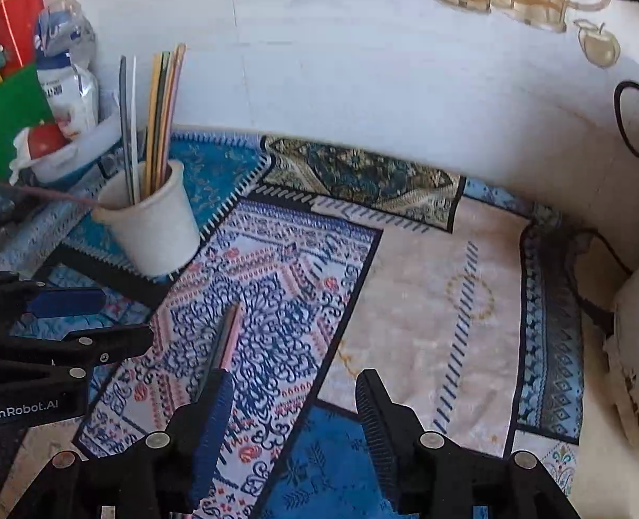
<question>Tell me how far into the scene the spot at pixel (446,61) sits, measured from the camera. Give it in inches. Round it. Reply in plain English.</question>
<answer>The camera is 10 inches from the spot at pixel (446,61).</answer>
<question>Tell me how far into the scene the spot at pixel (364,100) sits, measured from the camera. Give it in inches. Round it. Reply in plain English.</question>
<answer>The camera is 13 inches from the spot at pixel (364,100).</answer>
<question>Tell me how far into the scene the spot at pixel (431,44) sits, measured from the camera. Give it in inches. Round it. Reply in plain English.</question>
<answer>The camera is 10 inches from the spot at pixel (431,44).</answer>
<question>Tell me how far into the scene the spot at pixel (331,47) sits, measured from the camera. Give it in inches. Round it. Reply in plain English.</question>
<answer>The camera is 12 inches from the spot at pixel (331,47).</answer>
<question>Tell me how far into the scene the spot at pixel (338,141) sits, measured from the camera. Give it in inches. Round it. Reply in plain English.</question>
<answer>The camera is 15 inches from the spot at pixel (338,141).</answer>
